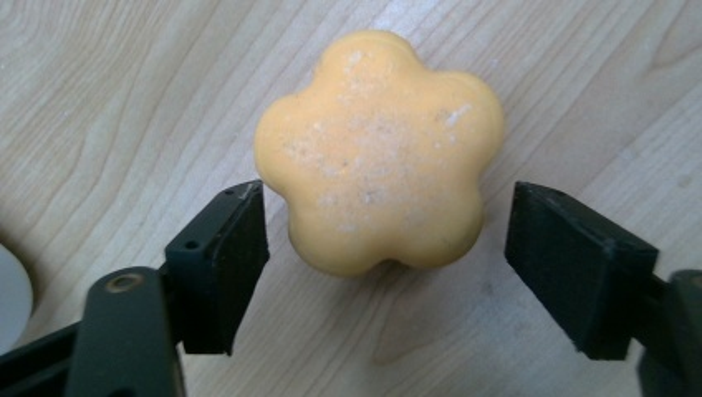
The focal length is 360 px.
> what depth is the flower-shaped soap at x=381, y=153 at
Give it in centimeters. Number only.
7.1
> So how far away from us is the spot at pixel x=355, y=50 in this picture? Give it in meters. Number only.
0.072
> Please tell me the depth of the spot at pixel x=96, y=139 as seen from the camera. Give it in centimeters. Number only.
12.7
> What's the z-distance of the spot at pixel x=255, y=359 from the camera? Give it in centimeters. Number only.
12.8
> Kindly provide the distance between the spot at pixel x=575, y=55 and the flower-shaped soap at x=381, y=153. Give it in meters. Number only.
0.078
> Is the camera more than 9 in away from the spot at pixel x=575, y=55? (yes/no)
no
